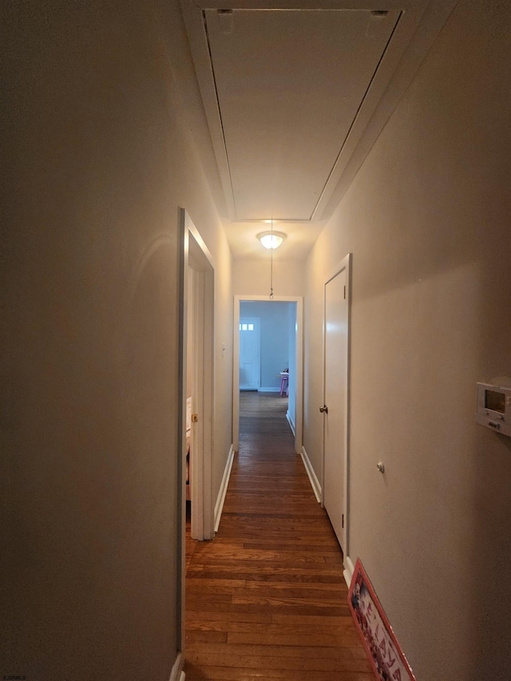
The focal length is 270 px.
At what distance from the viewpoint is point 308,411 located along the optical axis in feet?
10.8

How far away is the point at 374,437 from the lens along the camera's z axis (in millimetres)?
1386

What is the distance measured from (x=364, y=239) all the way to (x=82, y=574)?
69.1 inches

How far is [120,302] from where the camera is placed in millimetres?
701

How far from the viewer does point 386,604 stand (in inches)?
47.7

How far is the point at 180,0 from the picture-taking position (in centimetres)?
81

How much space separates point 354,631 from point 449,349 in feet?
5.18

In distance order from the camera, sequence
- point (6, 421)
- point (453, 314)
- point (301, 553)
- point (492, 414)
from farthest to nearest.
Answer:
point (301, 553)
point (453, 314)
point (492, 414)
point (6, 421)

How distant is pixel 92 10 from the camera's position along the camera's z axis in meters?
0.57

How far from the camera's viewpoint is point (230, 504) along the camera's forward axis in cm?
248

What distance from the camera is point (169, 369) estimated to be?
3.58 ft

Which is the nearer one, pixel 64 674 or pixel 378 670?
pixel 64 674

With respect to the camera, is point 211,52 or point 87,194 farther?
point 211,52

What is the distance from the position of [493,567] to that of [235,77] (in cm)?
176

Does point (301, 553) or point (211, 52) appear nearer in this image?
point (211, 52)

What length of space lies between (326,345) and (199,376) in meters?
1.14

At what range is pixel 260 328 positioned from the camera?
7.95 metres

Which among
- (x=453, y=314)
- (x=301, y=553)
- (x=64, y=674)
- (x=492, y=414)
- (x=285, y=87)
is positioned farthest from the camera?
(x=301, y=553)

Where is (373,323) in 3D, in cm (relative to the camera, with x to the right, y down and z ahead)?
(62, -9, 143)

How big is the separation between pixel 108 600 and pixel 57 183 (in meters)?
0.92

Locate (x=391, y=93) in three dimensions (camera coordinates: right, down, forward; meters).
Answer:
(0.55, -0.99, 1.09)

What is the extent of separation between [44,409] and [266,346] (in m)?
7.55

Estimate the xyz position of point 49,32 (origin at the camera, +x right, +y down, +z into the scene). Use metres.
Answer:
(-0.34, -0.51, 0.45)
